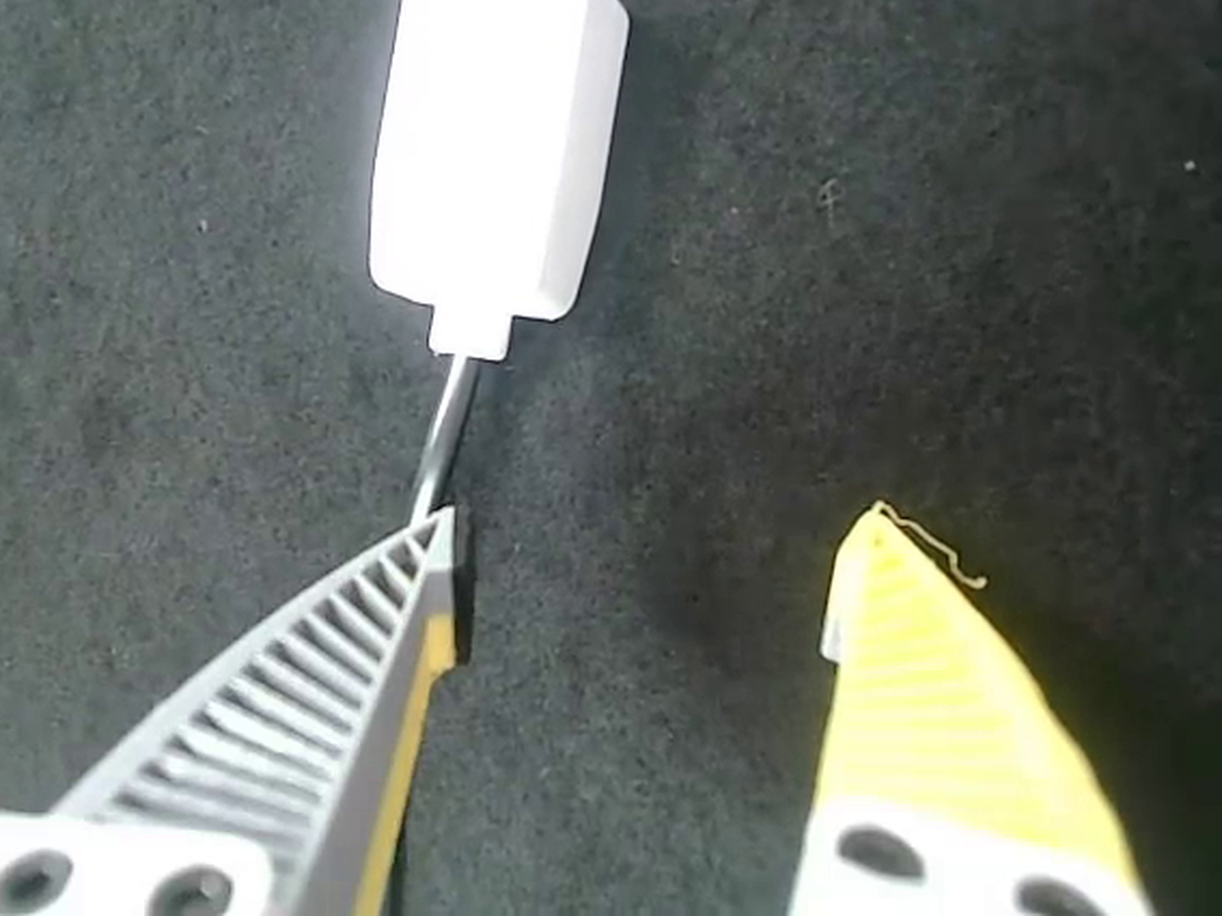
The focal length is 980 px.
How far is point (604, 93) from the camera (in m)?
0.144
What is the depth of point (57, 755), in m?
0.184
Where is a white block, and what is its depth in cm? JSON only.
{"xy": [494, 128], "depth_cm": 13.7}
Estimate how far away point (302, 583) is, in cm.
16.6
